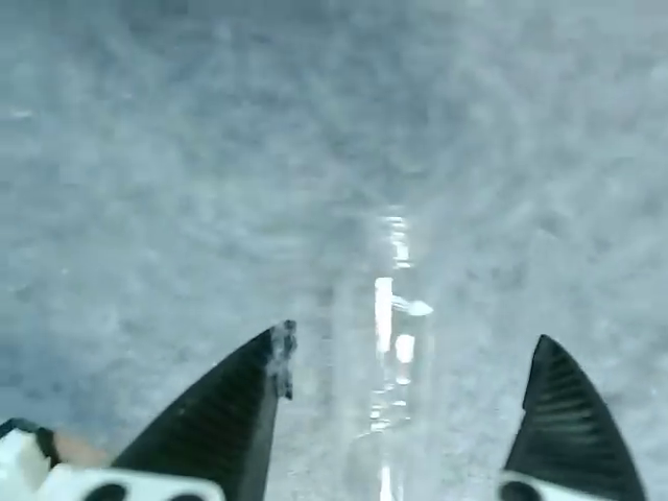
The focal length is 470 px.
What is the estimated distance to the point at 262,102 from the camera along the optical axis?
155 mm

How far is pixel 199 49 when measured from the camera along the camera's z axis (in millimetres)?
149

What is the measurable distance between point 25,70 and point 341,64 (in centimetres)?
10.2

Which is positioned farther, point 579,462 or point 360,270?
point 360,270

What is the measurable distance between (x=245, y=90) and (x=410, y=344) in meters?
0.114

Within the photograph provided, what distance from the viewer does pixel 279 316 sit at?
187 mm

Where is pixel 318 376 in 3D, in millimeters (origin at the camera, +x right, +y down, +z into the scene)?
(-11, 53, 197)

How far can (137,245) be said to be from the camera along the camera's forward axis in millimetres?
174

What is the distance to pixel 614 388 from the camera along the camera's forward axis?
198mm

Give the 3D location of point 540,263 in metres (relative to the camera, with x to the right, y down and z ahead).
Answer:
(0.073, 0.005, 0.178)

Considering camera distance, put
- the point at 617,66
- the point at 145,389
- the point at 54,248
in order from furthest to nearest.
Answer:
the point at 145,389 > the point at 54,248 > the point at 617,66

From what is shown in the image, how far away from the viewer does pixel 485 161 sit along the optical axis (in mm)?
163

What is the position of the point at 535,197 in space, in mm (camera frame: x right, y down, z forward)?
(68, -19, 168)

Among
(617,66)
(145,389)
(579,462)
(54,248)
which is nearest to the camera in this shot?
(579,462)

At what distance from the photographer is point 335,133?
159 millimetres

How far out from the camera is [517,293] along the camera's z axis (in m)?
0.183

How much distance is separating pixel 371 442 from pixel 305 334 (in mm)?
62

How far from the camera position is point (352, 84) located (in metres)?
0.153

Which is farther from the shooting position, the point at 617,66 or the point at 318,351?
the point at 318,351

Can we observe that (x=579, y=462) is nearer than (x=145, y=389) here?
Yes

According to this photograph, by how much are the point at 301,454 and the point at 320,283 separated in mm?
87

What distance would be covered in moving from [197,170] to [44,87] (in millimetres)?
54

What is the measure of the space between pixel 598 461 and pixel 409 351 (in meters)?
0.114
